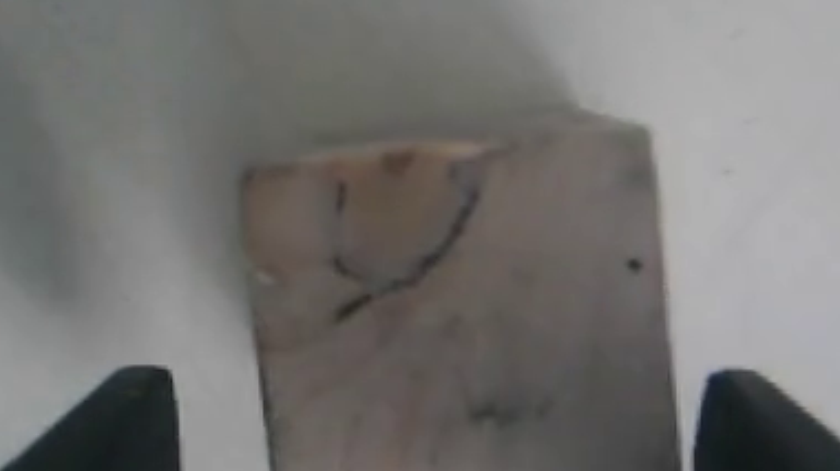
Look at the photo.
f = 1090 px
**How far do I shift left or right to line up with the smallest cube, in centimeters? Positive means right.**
0.3

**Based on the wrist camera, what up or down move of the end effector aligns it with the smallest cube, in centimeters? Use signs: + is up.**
1.7

